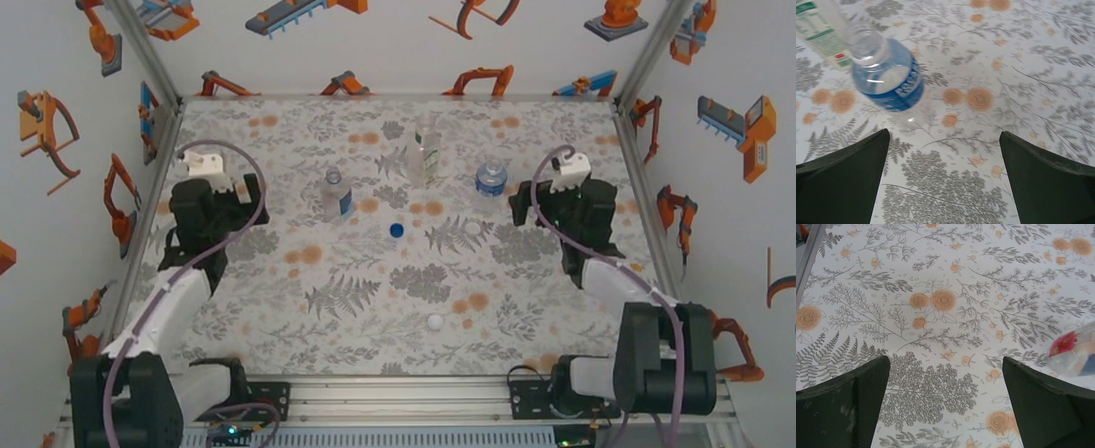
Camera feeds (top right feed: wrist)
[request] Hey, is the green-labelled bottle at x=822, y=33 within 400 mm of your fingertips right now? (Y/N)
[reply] Y
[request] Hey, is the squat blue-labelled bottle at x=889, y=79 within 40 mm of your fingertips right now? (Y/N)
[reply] N
